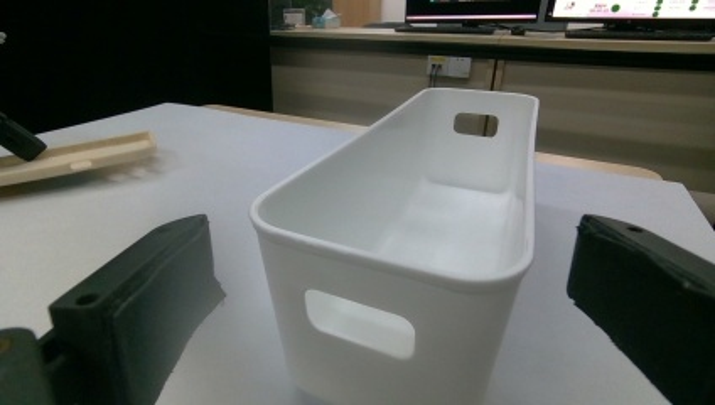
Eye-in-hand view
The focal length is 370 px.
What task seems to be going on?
A gripper with open dark jaws appears to be lined up to grasp or move a white plastic container.
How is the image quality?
The image is fairly clear but slightly soft and grainy, with dim areas in the background.
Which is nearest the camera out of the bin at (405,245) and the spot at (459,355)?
the spot at (459,355)
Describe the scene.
A long white plastic container with handle cutouts sits on a light table between two dark gripper jaws. A light wooden-looking tray is at the left. Behind the table is a counter with monitors and keyboards, and a wall socket is below it.
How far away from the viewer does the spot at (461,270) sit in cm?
approximately 25.1 centimetres
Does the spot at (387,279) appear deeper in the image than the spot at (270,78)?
no
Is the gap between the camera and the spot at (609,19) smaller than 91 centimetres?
no
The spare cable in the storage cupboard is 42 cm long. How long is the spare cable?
The spare cable is 42 cm long.
